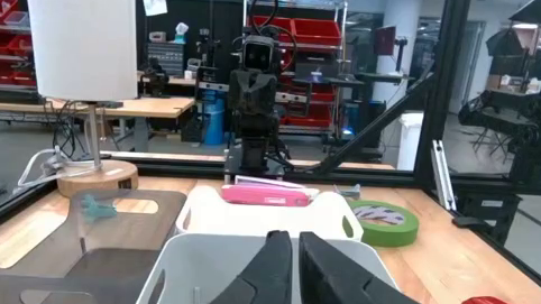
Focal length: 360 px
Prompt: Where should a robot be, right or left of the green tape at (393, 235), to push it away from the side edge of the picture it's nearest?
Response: right

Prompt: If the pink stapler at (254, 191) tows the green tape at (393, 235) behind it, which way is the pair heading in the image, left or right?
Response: left

